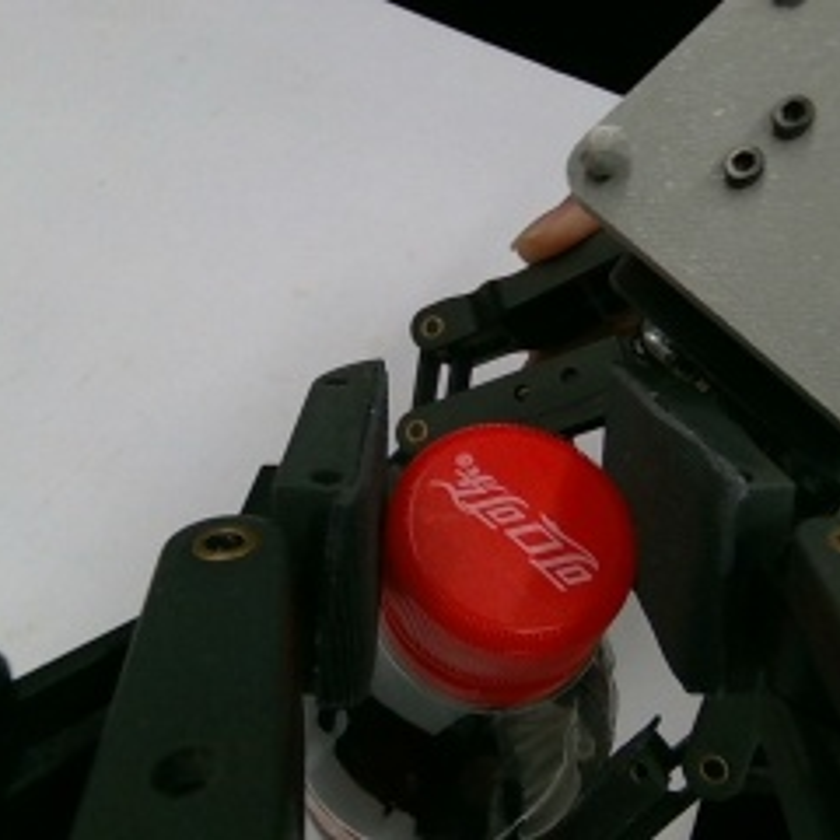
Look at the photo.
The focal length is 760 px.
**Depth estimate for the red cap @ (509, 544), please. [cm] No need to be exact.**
9 cm

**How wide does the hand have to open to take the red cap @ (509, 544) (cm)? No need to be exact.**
3 cm

